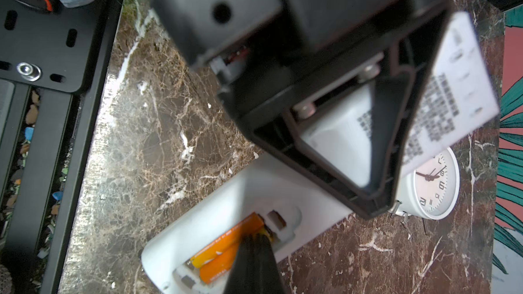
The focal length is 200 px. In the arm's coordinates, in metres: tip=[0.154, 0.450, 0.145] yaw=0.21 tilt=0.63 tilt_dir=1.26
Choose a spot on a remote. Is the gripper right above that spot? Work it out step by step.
Remote: pixel (211, 220)
Where the gripper would land: (209, 192)
Offset right in the image: about -0.017 m
Offset up in the image: about 0.012 m, after correcting for the viewing angle (in raw pixels, the point is below the landing spot)
Image right, in the arm's axes = (cos(yaw), sin(yaw)) = (cos(0.21), sin(0.21)) = (0.978, 0.208)
Image up, in the arm's axes = (-sin(yaw), cos(yaw)) = (-0.208, 0.978)
Move = offset right * image right + offset up * image up = -0.017 * (0.978, 0.208) + 0.012 * (-0.208, 0.978) = (-0.019, 0.008) m
Target = tip + move = (0.154, 0.450) + (-0.019, 0.008) = (0.135, 0.458) m
Distance to move = sqrt((-0.019)^2 + 0.008^2) = 0.021 m
Lined up (within 0.02 m)? 0.021 >= 0.02, so no
